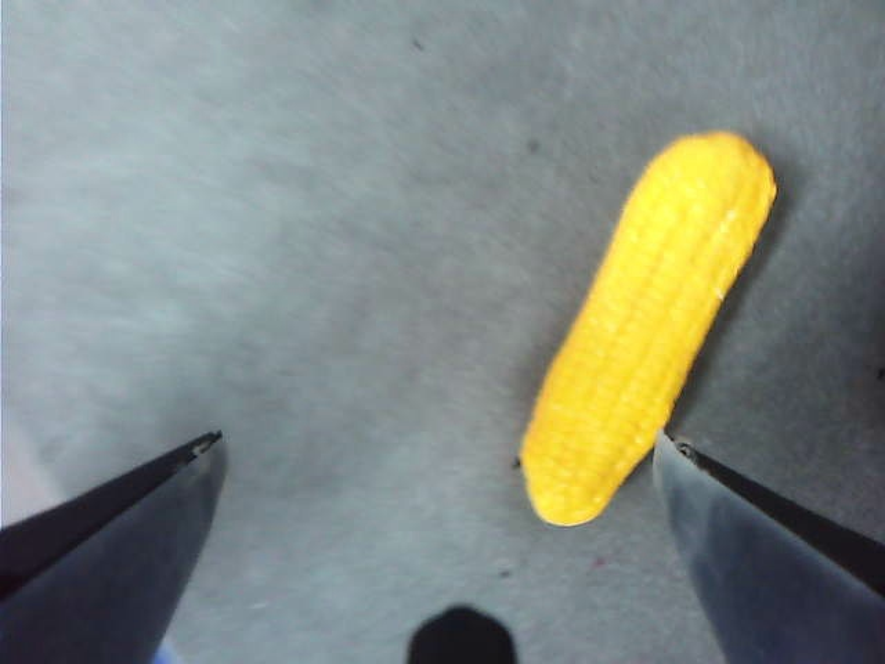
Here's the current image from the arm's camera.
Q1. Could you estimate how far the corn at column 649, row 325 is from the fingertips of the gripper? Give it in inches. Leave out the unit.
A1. 3.3

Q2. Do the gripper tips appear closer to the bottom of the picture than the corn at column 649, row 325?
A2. yes

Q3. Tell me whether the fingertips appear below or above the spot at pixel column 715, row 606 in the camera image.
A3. above

